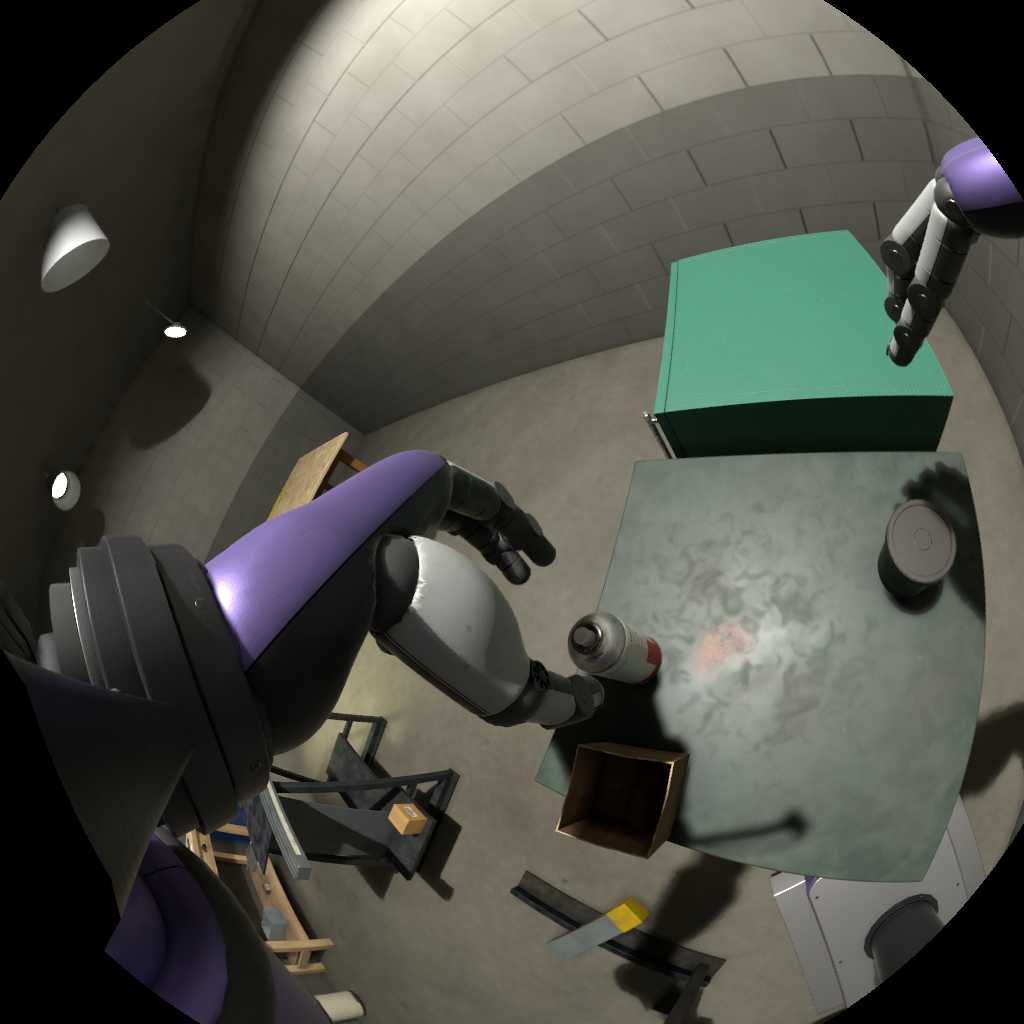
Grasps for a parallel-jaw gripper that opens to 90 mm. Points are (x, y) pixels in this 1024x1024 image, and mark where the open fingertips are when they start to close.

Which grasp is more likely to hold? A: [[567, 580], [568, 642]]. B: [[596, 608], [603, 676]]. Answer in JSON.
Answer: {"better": "B", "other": "finger_hits_object"}

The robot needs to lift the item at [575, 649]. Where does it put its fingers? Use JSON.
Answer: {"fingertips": [[583, 606], [615, 680]]}

